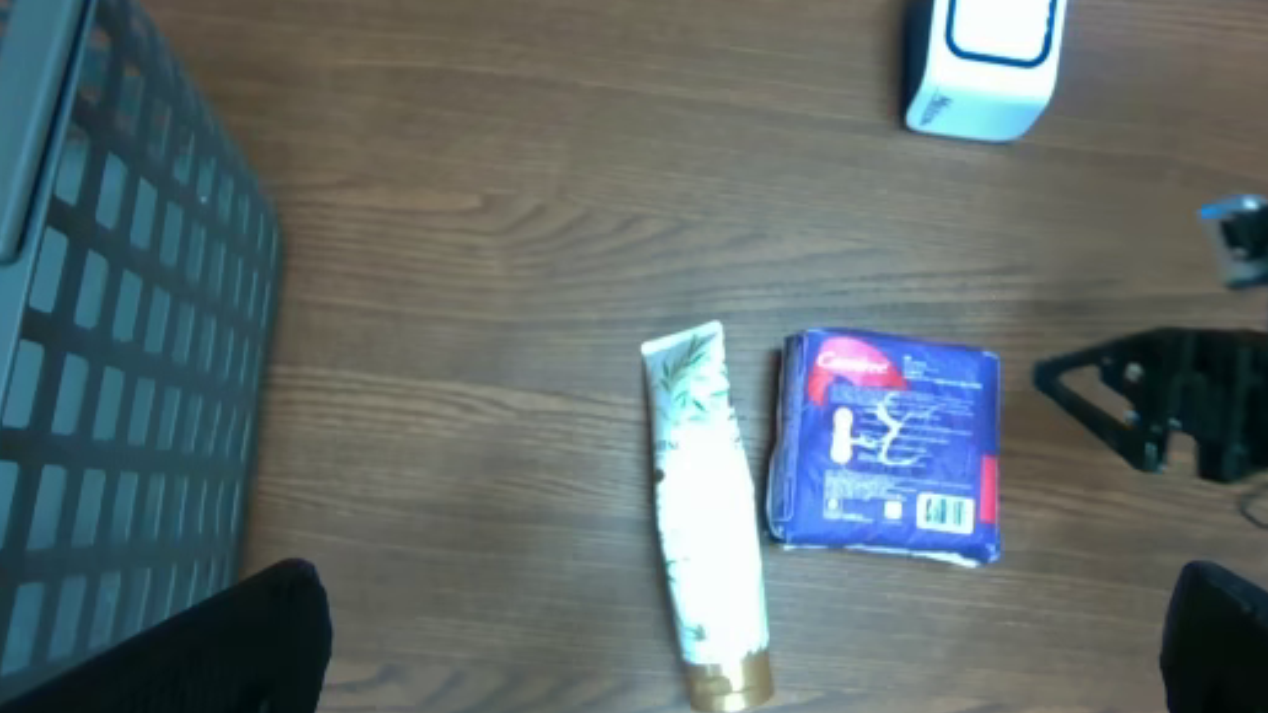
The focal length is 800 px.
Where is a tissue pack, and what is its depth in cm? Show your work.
Position in the image: (885, 448)
Edge pixels: (779, 432), (996, 457)
Apparent size = sqrt((996 - 779)^2 + (457 - 432)^2) = 218 px
Real size ≈ 12.6 cm
Distance = focal length * real size / apparent size = 800 * 12.6 / 218 = 46.2 cm
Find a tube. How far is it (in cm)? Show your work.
Position in the image: (706, 497)
Edge pixels: (683, 334), (732, 711)
Apparent size = sqrt((732 - 683)^2 + (711 - 334)^2) = 380 px
Real size ≈ 20.9 cm
Distance = focal length * real size / apparent size = 800 * 20.9 / 380 = 44.0 cm
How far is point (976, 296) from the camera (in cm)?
54.7
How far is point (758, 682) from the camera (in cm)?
43.4
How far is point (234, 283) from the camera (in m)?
0.398
